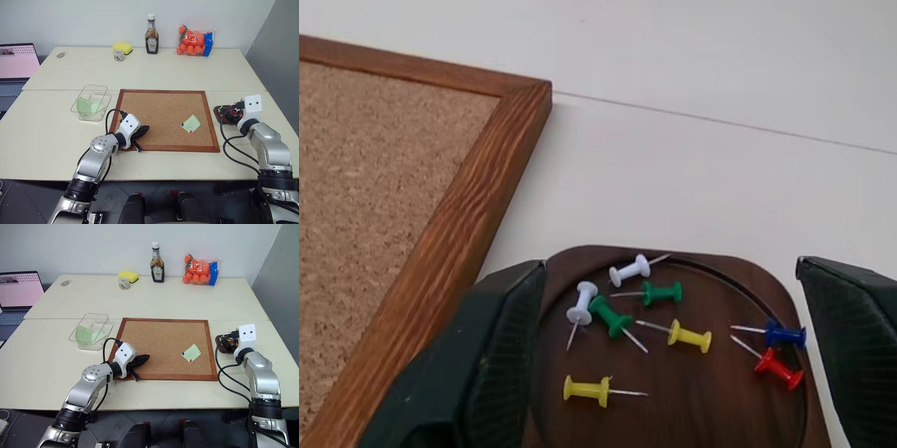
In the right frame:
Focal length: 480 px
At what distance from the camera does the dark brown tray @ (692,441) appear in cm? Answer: 13.8 centimeters.
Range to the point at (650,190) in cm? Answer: 21.1 centimeters.
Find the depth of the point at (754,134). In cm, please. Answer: 24.6 centimeters.
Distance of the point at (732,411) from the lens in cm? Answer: 14.4 centimeters.
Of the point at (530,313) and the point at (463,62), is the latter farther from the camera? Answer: Yes.
